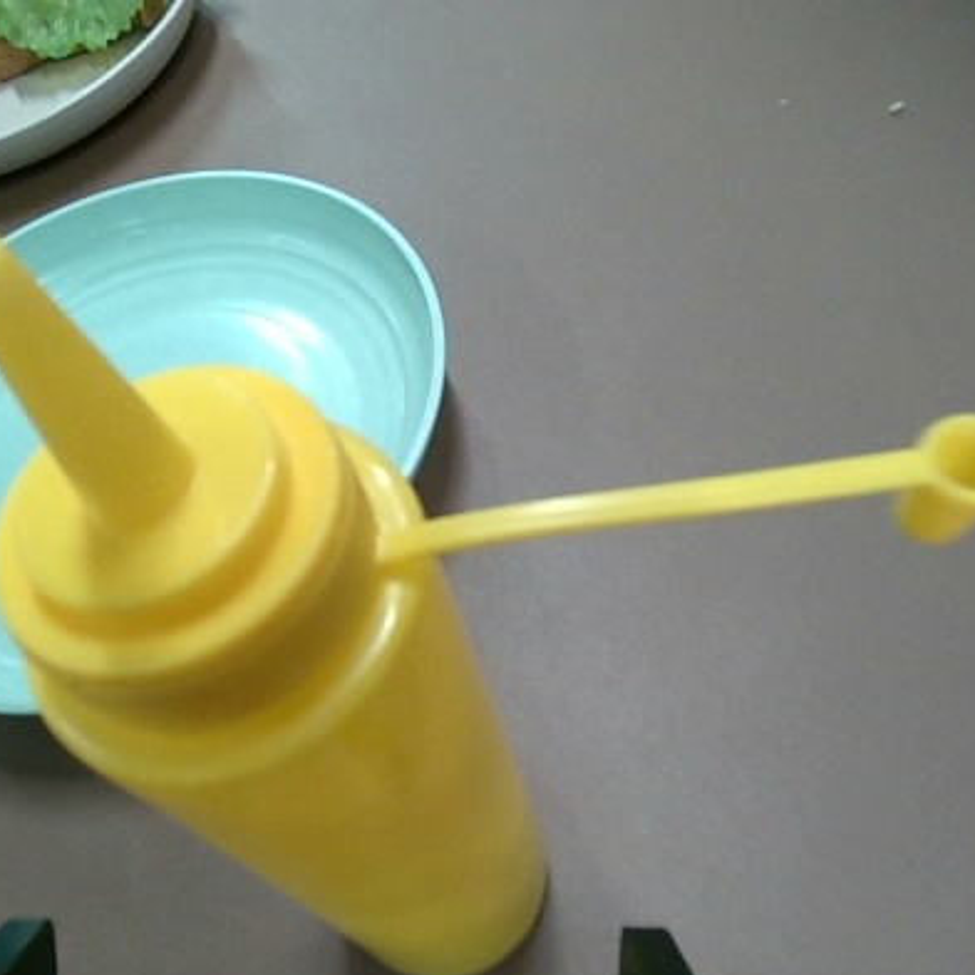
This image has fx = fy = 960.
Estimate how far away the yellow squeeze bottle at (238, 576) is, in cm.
9.7
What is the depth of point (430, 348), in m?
0.267
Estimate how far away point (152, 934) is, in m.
0.228
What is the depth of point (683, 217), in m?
0.308
